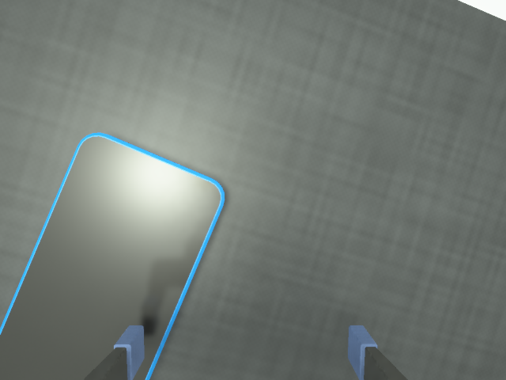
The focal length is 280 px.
Prompt: Is the gripper pointing at the phone located at 108,261 tightly enough, meaning within 4 cm?
Response: no

Prompt: Tell me how far into the scene the phone located at 108,261 sits, measured from the camera. (in cm) No need to be exact. Just the number.
Response: 13

Prompt: The point at 110,7: left or right of the hand?
Response: left

Prompt: I need the offset from my fingertips to the point at 408,210 along my own left/right, up/down and forward/back axes. (in cm) No need to be exact. Just the number. Count left and down and forward as positive.
Response: [-9, -6, +3]

Prompt: Where does the point at 472,128 lie vertically with respect to the gripper's line of approach, according to the wrist camera (cm)? No need to be exact. Just the number. Use signs: + is down.
Response: -10

Prompt: Where does the point at 472,128 sit laterally compared with the fingertips (cm)? No need to be exact. Just the number. Count left as positive.
Response: -13

Prompt: How far forward must the end effector still travel before its fingertips draw even with the point at 472,128 (cm)? No need to be exact. Just the number.
Response: 4

